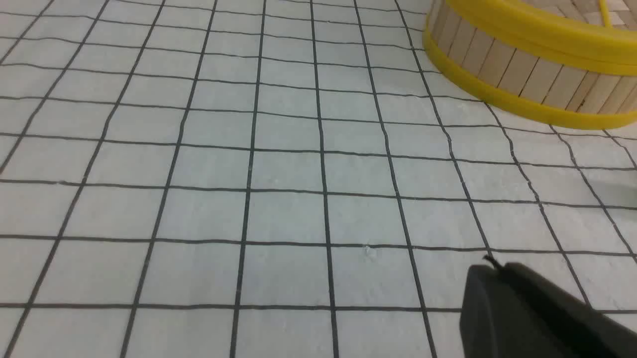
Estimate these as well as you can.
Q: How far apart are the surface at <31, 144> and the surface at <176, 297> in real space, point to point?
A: 14.9 cm
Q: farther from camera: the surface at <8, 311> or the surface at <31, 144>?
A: the surface at <31, 144>
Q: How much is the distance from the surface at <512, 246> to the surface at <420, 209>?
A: 5.8 cm
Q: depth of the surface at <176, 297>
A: 22.2 cm
